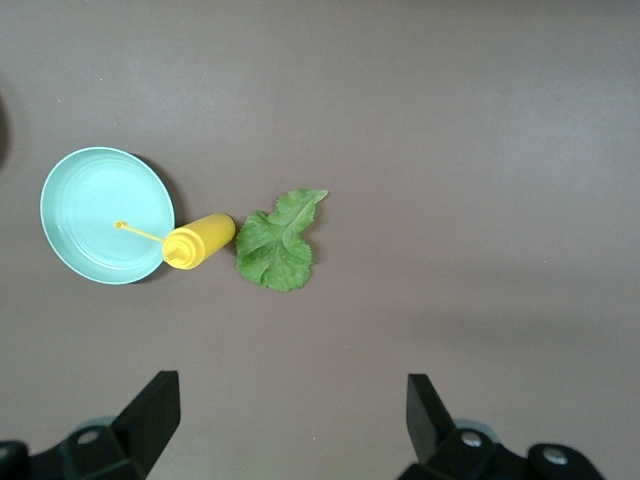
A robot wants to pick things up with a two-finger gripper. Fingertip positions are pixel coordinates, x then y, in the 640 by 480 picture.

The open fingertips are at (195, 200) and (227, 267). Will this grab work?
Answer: No

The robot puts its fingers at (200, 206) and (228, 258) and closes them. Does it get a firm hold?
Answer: No

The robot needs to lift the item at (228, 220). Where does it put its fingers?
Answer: [[177, 218], [206, 269]]

